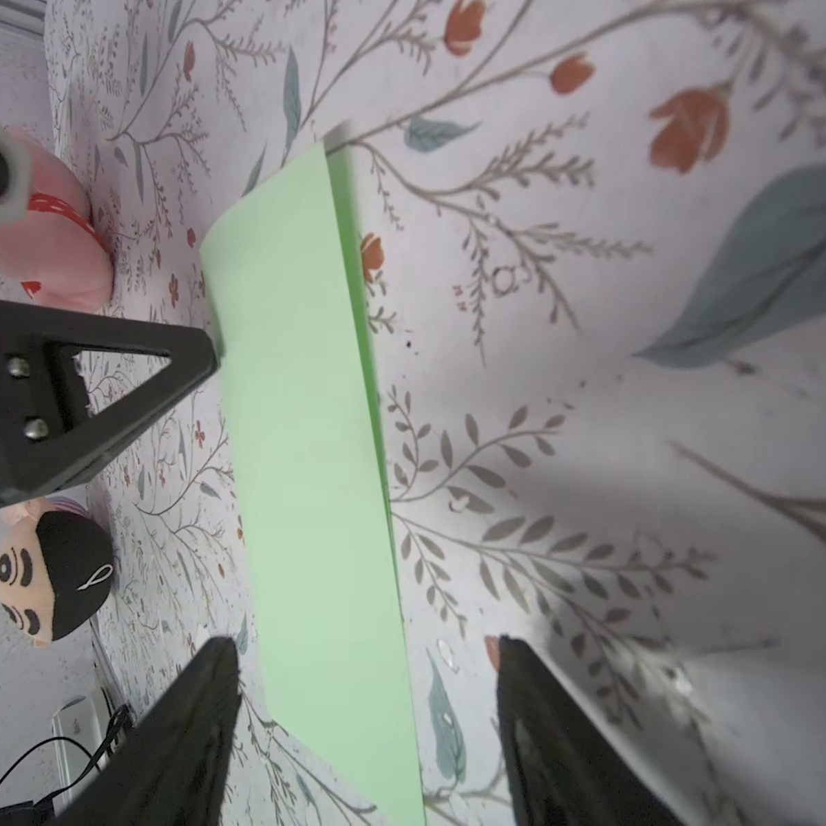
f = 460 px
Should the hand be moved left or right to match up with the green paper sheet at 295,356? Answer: left
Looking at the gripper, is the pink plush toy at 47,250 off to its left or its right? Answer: left
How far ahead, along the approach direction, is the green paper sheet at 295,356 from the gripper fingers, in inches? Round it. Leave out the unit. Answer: 4
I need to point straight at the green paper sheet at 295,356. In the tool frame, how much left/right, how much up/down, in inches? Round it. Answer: left 1 and up 1
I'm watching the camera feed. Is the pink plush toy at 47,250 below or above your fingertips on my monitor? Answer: above
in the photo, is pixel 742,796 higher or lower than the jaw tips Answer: lower
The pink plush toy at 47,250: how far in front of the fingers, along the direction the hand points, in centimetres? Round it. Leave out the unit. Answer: 27
